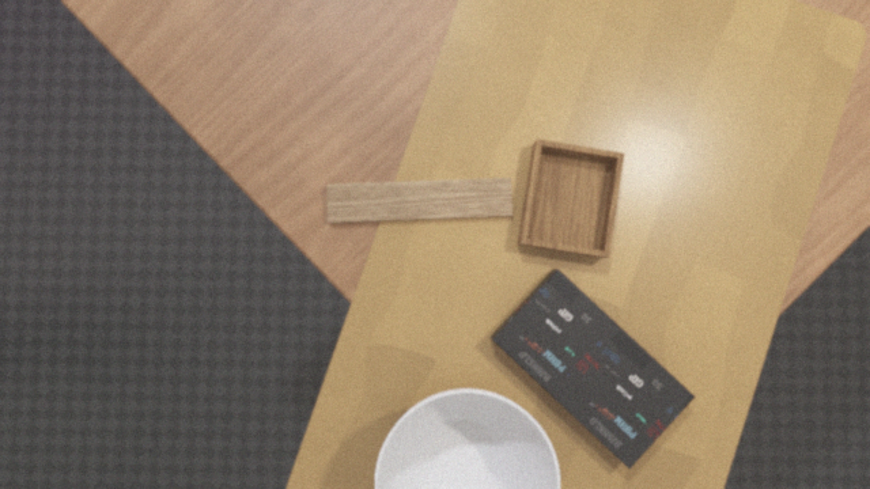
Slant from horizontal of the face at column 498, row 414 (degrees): 53 degrees
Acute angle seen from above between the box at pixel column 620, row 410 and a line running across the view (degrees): 43 degrees
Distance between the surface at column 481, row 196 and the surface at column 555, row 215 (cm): 5.4 centimetres
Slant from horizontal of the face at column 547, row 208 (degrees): 0 degrees
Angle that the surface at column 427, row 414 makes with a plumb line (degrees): 35 degrees
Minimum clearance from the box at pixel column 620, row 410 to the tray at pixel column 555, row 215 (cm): 1.3 centimetres
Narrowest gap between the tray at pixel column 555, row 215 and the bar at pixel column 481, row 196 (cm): 0.7 centimetres
